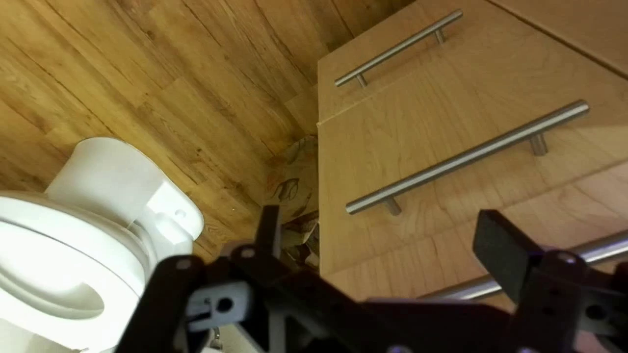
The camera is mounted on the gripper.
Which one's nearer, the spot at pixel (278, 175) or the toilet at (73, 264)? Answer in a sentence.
The nearer to the camera, of the spot at pixel (278, 175) and the toilet at (73, 264), is the toilet at (73, 264).
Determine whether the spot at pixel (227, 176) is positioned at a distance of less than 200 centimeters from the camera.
yep
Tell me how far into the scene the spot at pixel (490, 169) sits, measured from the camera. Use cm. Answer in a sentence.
The z-distance from the camera to the spot at pixel (490, 169) is 31.5 centimeters.
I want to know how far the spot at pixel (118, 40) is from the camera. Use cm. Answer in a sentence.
The z-distance from the camera to the spot at pixel (118, 40) is 88.4 centimeters.
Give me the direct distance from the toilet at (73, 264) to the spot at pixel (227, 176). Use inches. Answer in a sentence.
Going straight from the toilet at (73, 264) to the spot at pixel (227, 176) covers 19.4 inches.
